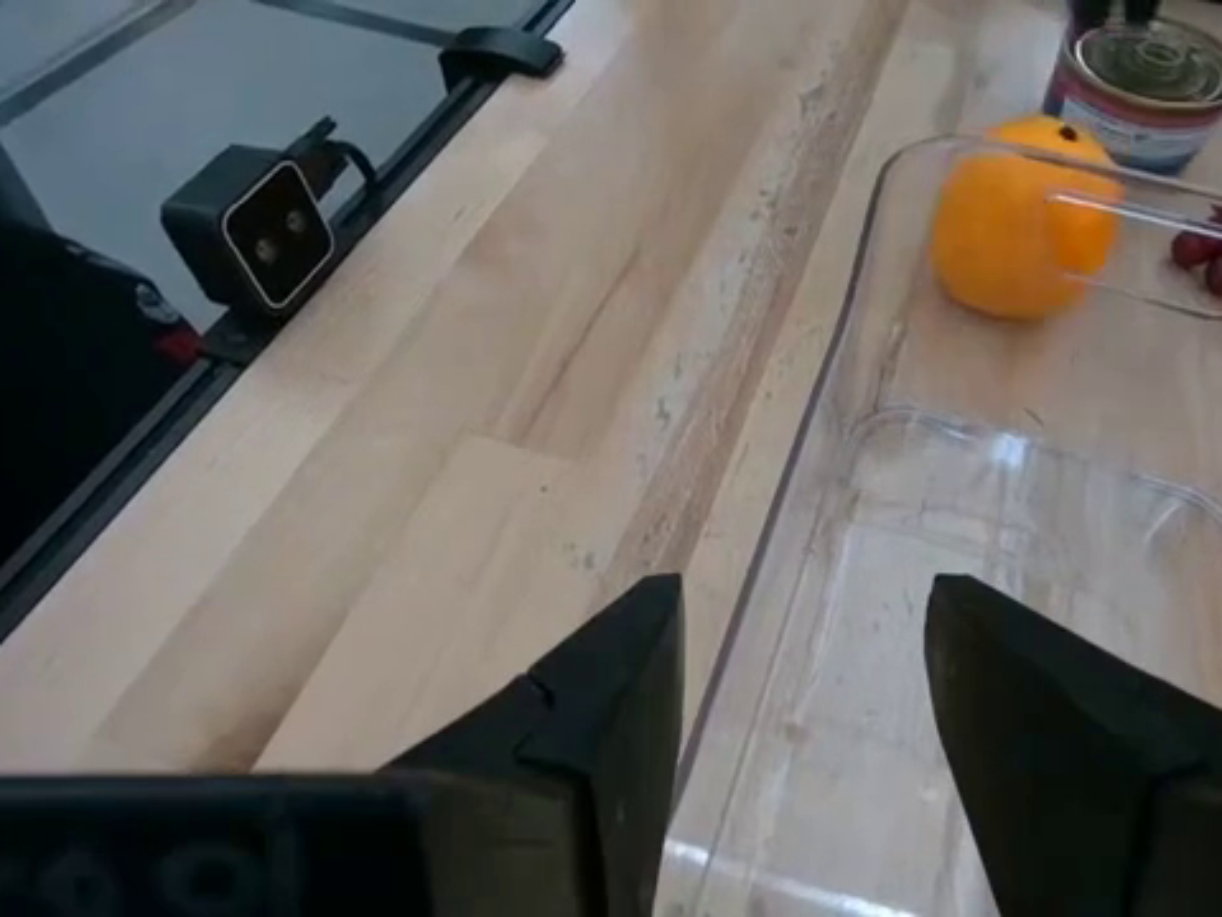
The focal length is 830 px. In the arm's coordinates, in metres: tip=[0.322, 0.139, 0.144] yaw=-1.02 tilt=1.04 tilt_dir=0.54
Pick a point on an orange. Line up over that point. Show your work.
Orange: at (1014, 238)
Going straight down, the gripper lands at: (751, 862)
Gap right in the image ≈ 0.096 m
Gap up in the image ≈ 0.196 m
Image right, in the arm's axes = (cos(yaw), sin(yaw)) = (cos(-1.02), sin(-1.02)) = (0.523, -0.852)
Image up, in the arm's axes = (-sin(yaw), cos(yaw)) = (0.852, 0.523)
Move = gap right · image right + gap up · image up = 0.096 · (0.523, -0.852) + 0.196 · (0.852, 0.523) = (0.217, 0.021) m
Target = tip + move = (0.322, 0.139) + (0.217, 0.021) = (0.539, 0.160) m
Length of the move = √(0.217² + 0.021²) = 0.218 m
Lined up already (within 0.02 m)? 0.218 ≥ 0.02, so no
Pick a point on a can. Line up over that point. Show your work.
Can: at (1144, 87)
Going straight down, the gripper lands at: (751, 862)
Gap right in the image ≈ 0.174 m
Gap up in the image ≈ 0.298 m
Image right, in the arm's axes = (cos(yaw), sin(yaw)) = (cos(-1.02), sin(-1.02)) = (0.523, -0.852)
Image up, in the arm's axes = (-sin(yaw), cos(yaw)) = (0.852, 0.523)
Move = gap right · image right + gap up · image up = 0.174 · (0.523, -0.852) + 0.298 · (0.852, 0.523) = (0.345, 0.008) m
Target = tip + move = (0.322, 0.139) + (0.345, 0.008) = (0.667, 0.147) m
Length of the move = √(0.345² + 0.008²) = 0.345 m
Lined up already (within 0.02 m)? 0.345 ≥ 0.02, so no
